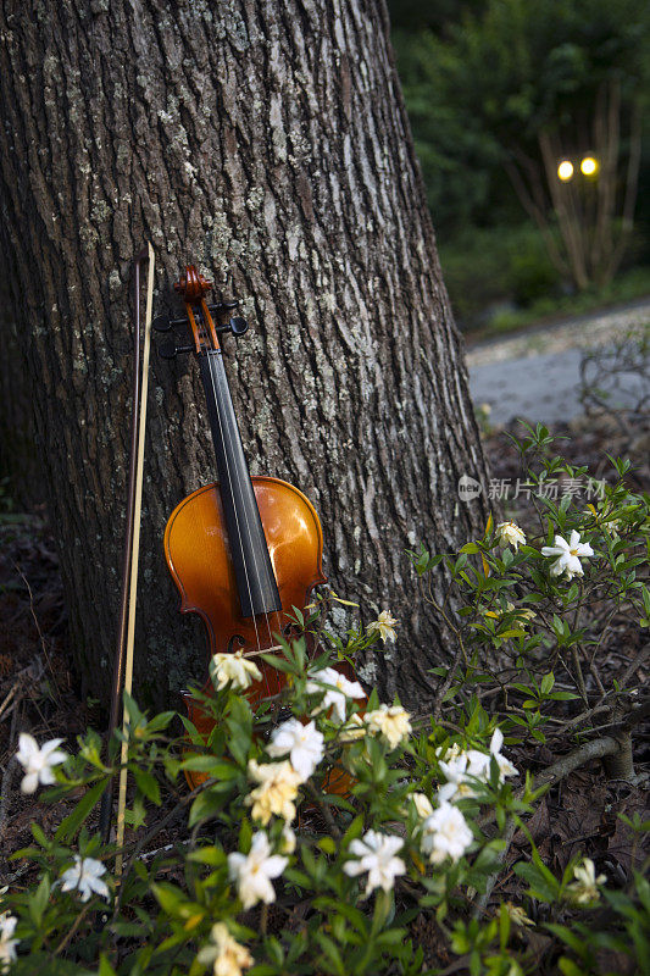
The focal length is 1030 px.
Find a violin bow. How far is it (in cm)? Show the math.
Position in the image: (129, 545)
Endpoints: (115, 872), (149, 248)
Apparent size = sqrt((149 - 115)^2 + (872 - 248)^2) = 625 px
Physical size ≈ 69.0 cm
Depth = focal length * physical size / apparent size = 1030 * 69.0 / 625 = 113.7 cm
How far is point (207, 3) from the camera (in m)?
1.154
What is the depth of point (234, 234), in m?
1.189
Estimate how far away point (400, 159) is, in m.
1.299
